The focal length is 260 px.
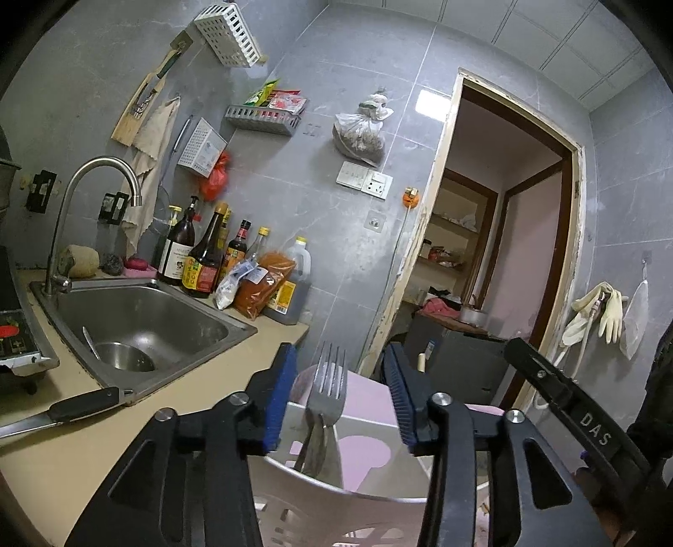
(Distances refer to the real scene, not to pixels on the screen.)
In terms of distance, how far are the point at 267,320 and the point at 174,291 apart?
0.276m

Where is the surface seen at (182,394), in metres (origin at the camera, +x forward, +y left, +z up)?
(0.253, 0.190, -0.135)

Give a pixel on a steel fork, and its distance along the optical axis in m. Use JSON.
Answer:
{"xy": [330, 383], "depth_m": 0.163}

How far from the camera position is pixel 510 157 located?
1.580 m

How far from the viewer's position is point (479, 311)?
1.463m

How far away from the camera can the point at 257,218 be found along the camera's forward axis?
82.1 centimetres

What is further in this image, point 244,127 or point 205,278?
point 244,127

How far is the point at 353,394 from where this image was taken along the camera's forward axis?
1.414 feet

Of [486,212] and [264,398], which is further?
[486,212]

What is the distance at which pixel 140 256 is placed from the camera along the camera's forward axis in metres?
0.603

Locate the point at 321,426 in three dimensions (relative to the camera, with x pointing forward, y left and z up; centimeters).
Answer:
(14.2, 1.0, -8.7)

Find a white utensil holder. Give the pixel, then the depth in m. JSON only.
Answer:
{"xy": [370, 425], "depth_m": 0.160}

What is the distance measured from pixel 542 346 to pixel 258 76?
1.600 m

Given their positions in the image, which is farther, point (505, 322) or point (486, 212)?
point (486, 212)

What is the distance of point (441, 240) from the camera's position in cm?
211.7

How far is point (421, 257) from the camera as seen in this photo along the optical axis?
2086mm

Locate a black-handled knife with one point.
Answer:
[63,412]

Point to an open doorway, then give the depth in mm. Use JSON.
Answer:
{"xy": [496, 261], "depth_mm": 1770}

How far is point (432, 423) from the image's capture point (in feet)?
0.232

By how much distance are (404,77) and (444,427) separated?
114.9 centimetres

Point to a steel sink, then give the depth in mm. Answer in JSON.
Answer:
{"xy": [139, 324], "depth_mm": 508}

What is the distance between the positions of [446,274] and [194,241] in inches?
77.66
